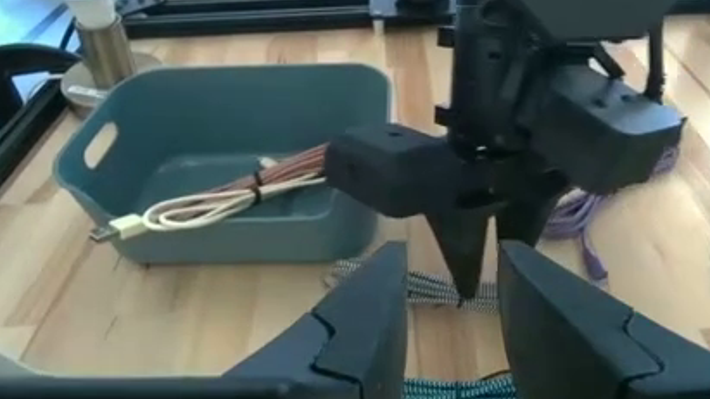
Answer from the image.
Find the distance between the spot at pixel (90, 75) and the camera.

566 mm

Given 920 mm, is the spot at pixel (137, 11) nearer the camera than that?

Yes

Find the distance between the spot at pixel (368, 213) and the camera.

365 mm

